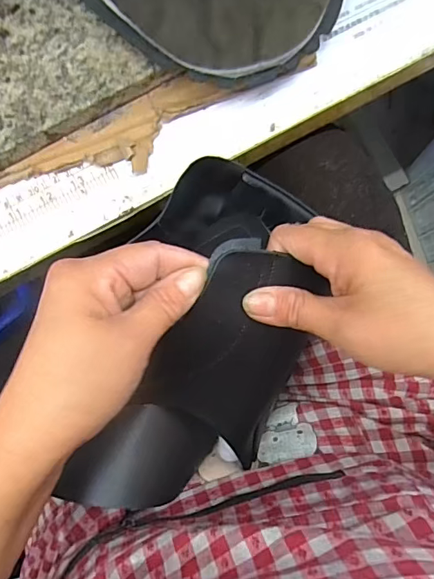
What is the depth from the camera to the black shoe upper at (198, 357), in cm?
30.3
